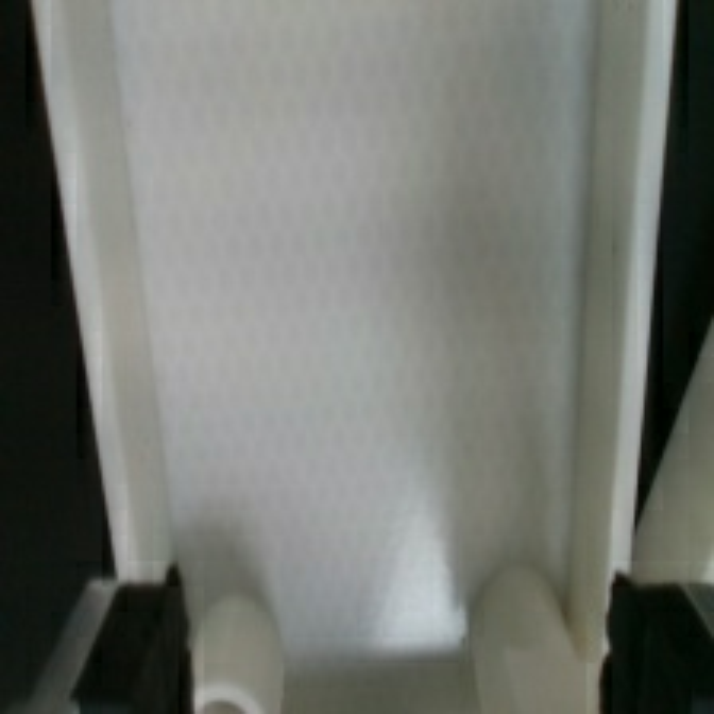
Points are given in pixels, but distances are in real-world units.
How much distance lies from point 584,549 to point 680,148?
3.08 inches

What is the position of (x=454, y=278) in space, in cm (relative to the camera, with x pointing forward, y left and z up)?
(16.1, -2.9, 1.3)

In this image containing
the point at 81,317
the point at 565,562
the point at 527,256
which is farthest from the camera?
the point at 565,562

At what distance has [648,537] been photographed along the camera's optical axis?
176mm

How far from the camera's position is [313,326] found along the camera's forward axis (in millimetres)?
163

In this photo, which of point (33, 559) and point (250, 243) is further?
point (33, 559)

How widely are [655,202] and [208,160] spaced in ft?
0.41

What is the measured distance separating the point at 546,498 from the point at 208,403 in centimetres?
11.8

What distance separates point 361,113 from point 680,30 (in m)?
0.10

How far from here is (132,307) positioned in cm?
15.4

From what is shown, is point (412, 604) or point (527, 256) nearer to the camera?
point (527, 256)

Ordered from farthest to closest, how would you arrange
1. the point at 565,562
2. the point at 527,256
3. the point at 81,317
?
the point at 565,562 → the point at 527,256 → the point at 81,317

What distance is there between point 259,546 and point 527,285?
10.4 cm

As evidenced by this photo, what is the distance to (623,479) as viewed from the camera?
0.493 ft

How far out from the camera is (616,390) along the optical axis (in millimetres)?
147

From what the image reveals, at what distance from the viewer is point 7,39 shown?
0.474 ft

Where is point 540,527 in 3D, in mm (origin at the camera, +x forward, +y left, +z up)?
(179, -63, -35)

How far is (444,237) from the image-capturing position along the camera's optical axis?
15.8 cm

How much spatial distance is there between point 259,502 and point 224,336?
35mm

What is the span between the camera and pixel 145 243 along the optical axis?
157mm

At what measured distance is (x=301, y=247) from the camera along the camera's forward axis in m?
0.16

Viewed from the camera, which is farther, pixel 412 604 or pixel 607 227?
pixel 412 604

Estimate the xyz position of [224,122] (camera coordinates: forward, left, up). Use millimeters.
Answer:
(150, 41, 38)
